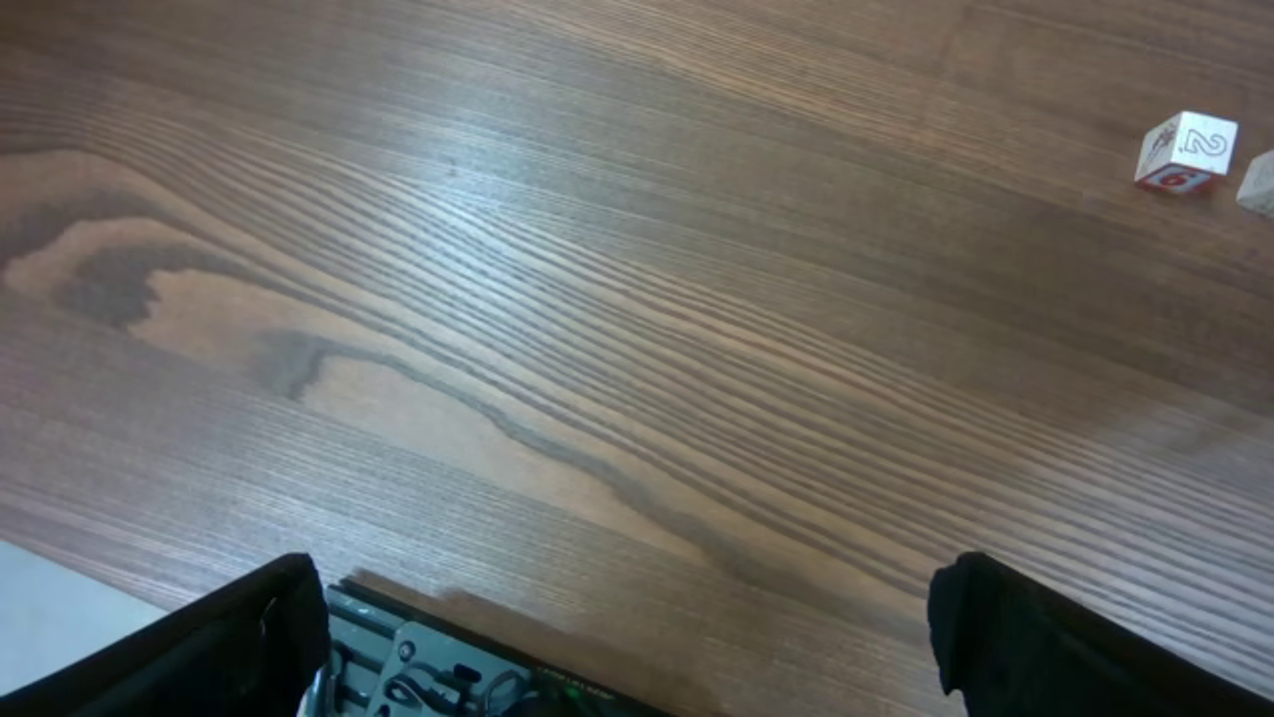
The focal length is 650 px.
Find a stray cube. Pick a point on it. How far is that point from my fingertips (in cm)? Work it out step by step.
Where the fingertips would meet: at (633, 589), depth ≈ 9.5 cm
Stray cube: at (1187, 148), depth ≈ 34.5 cm
Forward = object depth − fingertip depth = 34.5 − 9.5 = 25.0 cm
Right of the fingertips ≈ 29.6 cm
Down from the fingertips ≈ -14.8 cm
Distance = √(forward² + right² + down²) = √(25.0² + 29.6² + (-14.8)²) = 41.5 cm
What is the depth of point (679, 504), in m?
0.371
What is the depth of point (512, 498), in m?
0.376
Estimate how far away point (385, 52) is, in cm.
41.1
